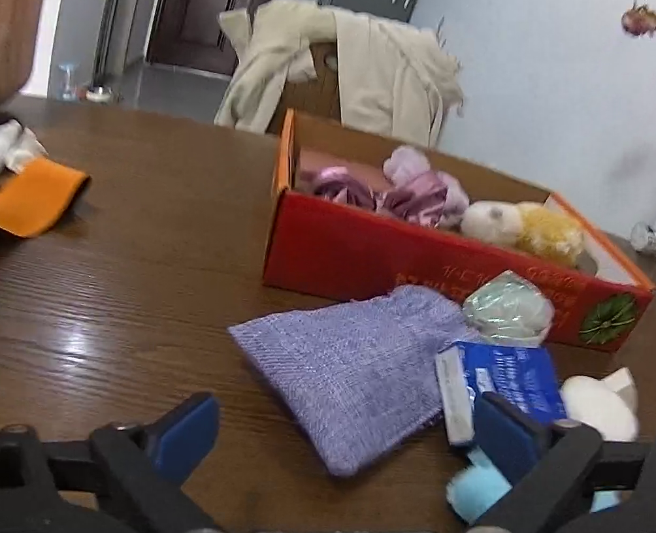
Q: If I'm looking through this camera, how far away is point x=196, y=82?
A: 151.5 in
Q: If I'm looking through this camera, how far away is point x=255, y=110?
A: 40.8 in
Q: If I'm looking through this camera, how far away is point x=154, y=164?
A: 17.5 in
